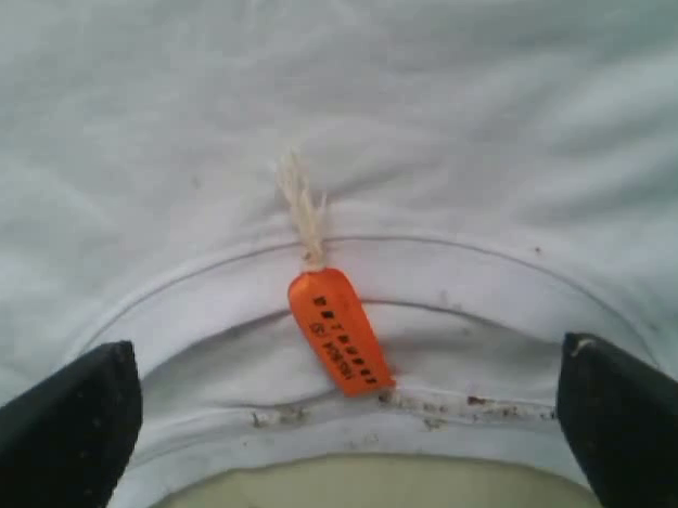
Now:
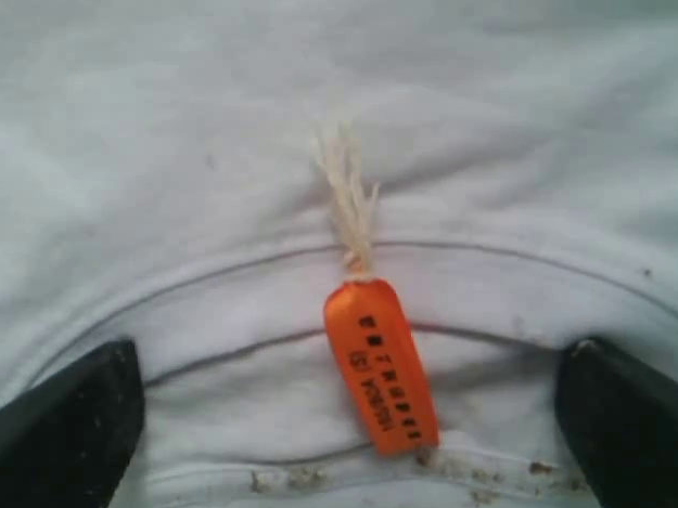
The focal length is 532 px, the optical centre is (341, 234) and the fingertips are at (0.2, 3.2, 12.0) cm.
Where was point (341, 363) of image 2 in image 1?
[305, 332]
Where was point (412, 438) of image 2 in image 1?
[370, 383]
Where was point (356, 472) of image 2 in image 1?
[332, 409]
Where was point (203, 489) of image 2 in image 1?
[216, 427]
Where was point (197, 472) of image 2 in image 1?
[211, 415]
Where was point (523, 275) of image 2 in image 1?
[445, 258]
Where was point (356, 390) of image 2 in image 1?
[320, 351]
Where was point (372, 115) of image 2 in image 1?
[316, 142]
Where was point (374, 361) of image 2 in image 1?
[330, 329]
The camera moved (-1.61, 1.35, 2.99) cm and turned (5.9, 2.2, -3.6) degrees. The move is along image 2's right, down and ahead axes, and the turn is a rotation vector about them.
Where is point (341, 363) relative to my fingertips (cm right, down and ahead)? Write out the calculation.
Same point in image 1: (305, 332)
Lens distortion: small
With the camera's turn undone = (305, 332) rotated by (-5.9, -2.2, 3.6) degrees = (275, 387)
Shift in x = 275 - 341 = -66 px
Pixels from centre = 275 - 341 = -66 px
Depth = (focal length * move right - pixels from centre * move ahead) / shift = (532 * (-1.61) - (-66) * 2.99) / (-66) = (-856.52 - (-197.34)) / (-66) = -659.18 / (-66) = 10.0 cm
Right of the camera = (x - centre x) * depth / focal length = (341 - 341) * 10.0 / 532 = 0.0 cm
Down from the camera = (y - centre y) * depth / focal length = (363 - 234) * 10.0 / 532 = 2.4 cm
Offset = (right, down, depth) - fingertips = (0.0, 2.4, 10.0) - (0.2, 3.2, 12.0) = (-0.2, -0.8, -2.0) cm
Would the fingertips close on that exact spot? maybe
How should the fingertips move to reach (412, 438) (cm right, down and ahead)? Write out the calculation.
Same point in image 1: (370, 383)
Lens distortion: small
With the camera's turn undone = (370, 383) rotated by (-5.9, -2.2, 3.6) degrees = (339, 445)
Shift in x = 339 - 412 = -73 px
Pixels from centre = 339 - 341 = -2 px
Depth = (focal length * move right - pixels from centre * move ahead) / shift = (532 * (-1.61) - (-2) * 2.99) / (-73) = (-856.52 - (-5.98)) / (-73) = -850.54 / (-73) = 11.7 cm
Right of the camera = (x - centre x) * depth / focal length = (412 - 341) * 11.7 / 532 = 1.6 cm
Down from the camera = (y - centre y) * depth / focal length = (438 - 234) * 11.7 / 532 = 4.5 cm
Offset = (right, down, depth) - fingertips = (1.6, 4.5, 11.7) - (0.2, 3.2, 12.0) = (1.4, 1.3, -0.3) cm
Would the fingertips close on that exact spot? maybe
